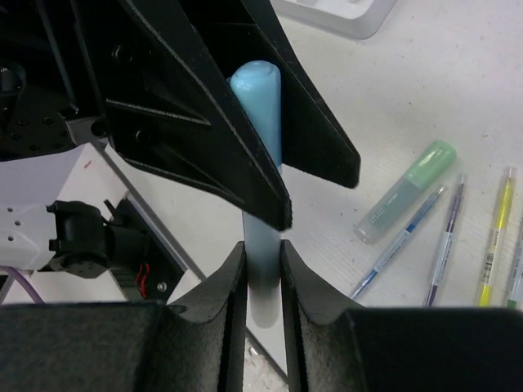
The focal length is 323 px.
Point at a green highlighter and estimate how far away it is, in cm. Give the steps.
Pixel: (406, 192)
Endpoints: (362, 240), (450, 144)
Apparent size = sqrt((450 - 362)^2 + (240 - 144)^2) = 130 px
True size ≈ 12.0 cm
Depth = focal length * true size / apparent size = 323 * 12.0 / 130 = 29.8 cm
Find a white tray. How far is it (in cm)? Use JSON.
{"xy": [347, 19], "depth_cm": 35.0}
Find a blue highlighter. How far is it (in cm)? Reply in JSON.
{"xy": [260, 93], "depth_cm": 9.2}
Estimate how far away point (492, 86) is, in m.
0.288
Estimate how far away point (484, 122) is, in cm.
28.7
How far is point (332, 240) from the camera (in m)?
0.345
